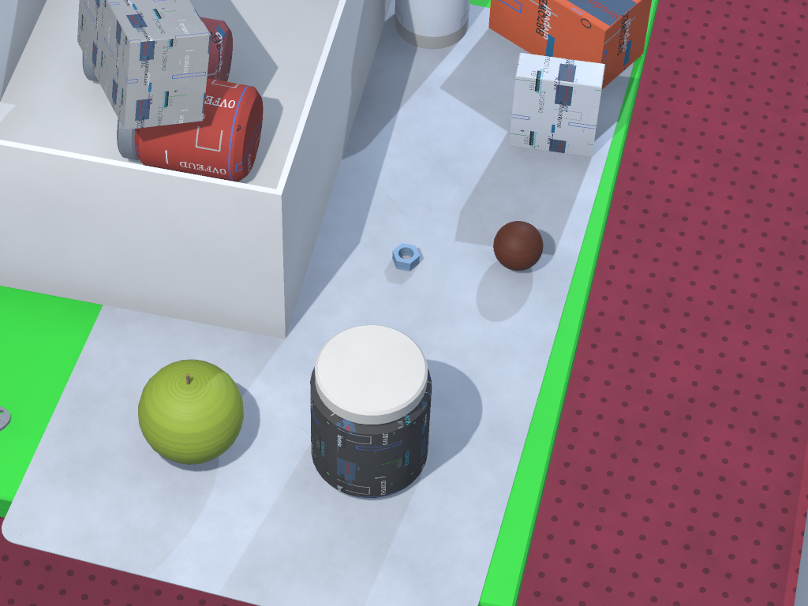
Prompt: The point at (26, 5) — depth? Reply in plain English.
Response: 1.82 m, roughly.

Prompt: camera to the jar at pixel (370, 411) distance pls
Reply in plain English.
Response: Roughly 1.48 m from the viewpoint.

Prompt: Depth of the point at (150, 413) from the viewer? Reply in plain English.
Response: Roughly 1.53 m.

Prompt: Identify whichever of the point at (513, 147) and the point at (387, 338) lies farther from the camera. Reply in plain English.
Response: Probably the point at (513, 147).

